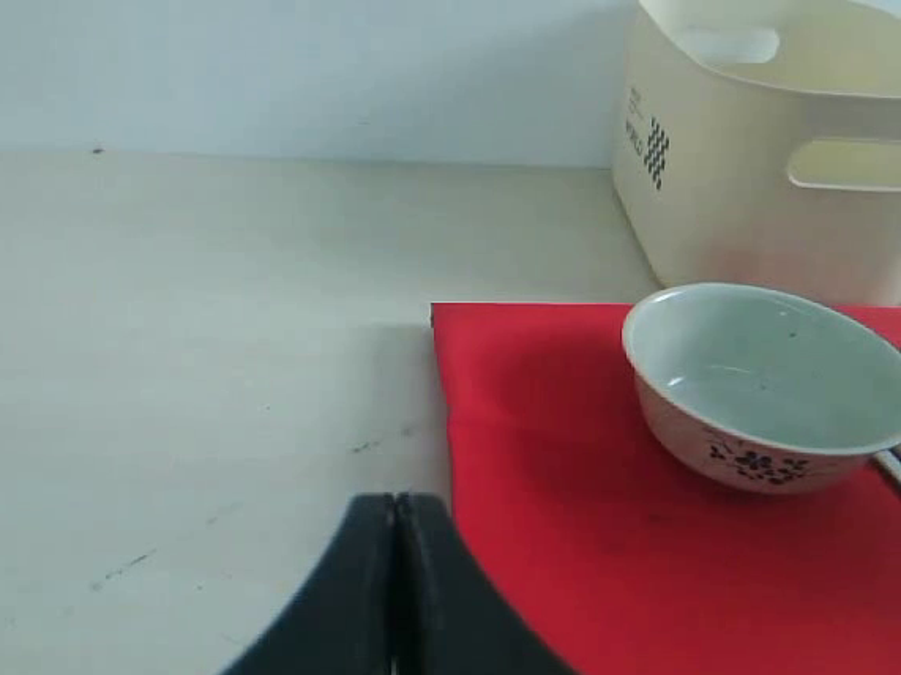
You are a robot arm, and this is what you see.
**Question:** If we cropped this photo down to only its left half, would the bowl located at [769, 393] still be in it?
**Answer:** no

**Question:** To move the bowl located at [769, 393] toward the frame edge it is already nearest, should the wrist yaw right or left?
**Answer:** left

